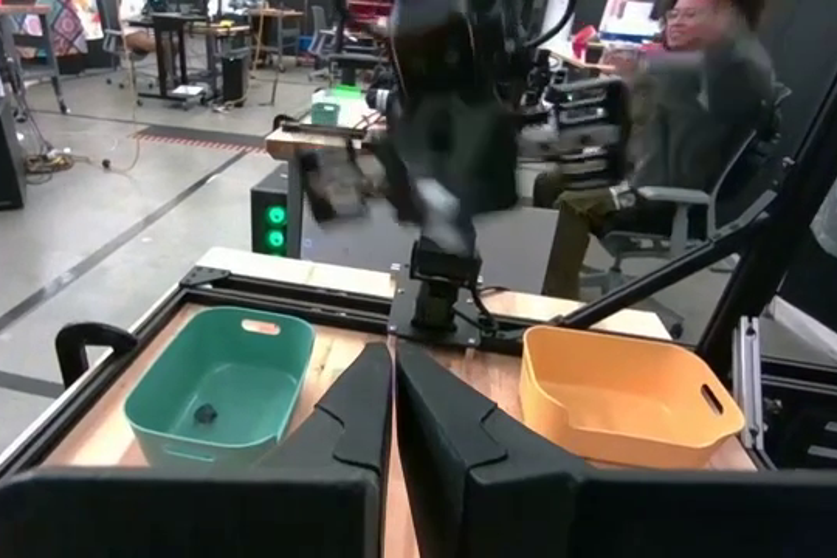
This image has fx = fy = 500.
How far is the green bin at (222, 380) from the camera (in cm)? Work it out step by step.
True size ~ 18.5 cm
Opposite edges: (137, 385), (301, 385)
Apparent size = 301 - 137 = 164 px
Depth = focal length * true size / apparent size = 500 * 18.5 / 164 = 56.4 cm
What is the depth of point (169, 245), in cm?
292.2
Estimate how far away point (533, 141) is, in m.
0.28
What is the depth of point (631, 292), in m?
0.63
